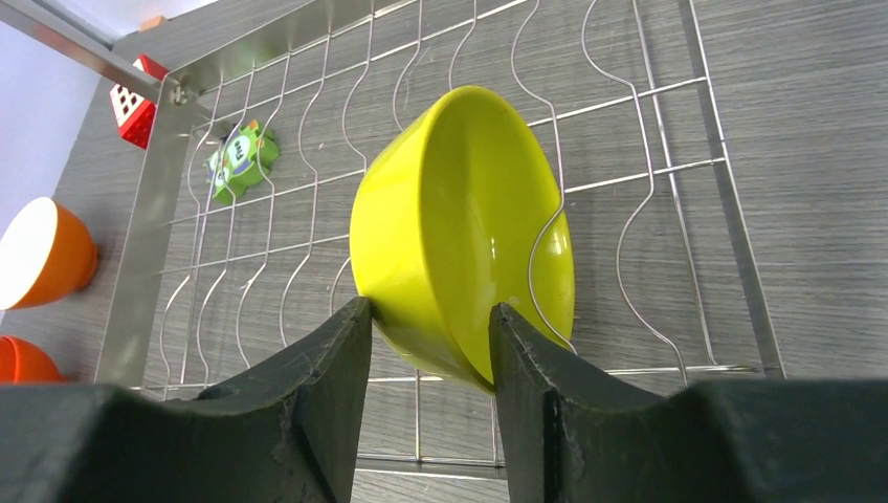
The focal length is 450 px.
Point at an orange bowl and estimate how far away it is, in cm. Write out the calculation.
Location: (47, 246)
Edges: (48, 198), (48, 302)
Size in the image = 302 - 198 = 104 px
Real size ≈ 10.5 cm
Depth = focal length * real size / size in the image = 450 * 10.5 / 104 = 45.4 cm
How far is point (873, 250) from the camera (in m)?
0.188
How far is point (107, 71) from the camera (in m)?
0.335
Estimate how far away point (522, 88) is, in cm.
29.4
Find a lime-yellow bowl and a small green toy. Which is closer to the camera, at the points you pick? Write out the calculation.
Lime-yellow bowl: pixel (458, 199), depth ≈ 18.8 cm
Small green toy: pixel (239, 175), depth ≈ 38.2 cm
Comparison: 18.8 < 38.2
Closer: lime-yellow bowl
